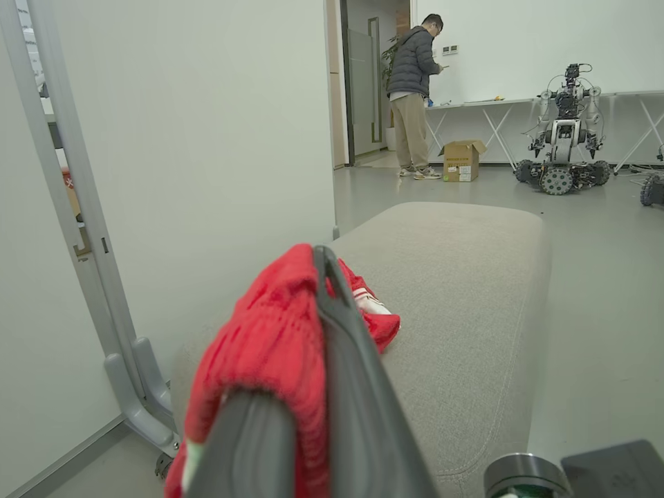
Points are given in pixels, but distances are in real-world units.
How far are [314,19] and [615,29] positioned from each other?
9.243ft

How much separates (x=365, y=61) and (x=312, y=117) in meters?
4.096

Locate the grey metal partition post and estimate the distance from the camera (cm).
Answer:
(79, 158), 62.5 cm

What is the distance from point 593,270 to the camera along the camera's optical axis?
4.797 ft

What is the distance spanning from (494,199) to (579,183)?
624 mm

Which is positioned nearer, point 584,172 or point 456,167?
point 584,172

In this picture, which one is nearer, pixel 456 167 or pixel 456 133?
pixel 456 167

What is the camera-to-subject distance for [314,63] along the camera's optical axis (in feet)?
4.184

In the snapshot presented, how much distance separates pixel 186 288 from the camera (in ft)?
2.916

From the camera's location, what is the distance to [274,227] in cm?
118.1

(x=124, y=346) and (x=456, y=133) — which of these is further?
(x=456, y=133)

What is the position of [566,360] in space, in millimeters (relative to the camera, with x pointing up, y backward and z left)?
(-311, -995, -656)

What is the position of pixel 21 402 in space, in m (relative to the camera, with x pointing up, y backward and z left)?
(-0.299, -0.583, 0.595)

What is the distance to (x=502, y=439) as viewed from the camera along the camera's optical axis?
0.423 m

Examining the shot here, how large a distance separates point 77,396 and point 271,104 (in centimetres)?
96.8

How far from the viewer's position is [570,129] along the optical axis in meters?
2.616

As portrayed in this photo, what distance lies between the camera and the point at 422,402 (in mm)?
438

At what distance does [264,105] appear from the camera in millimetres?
1063
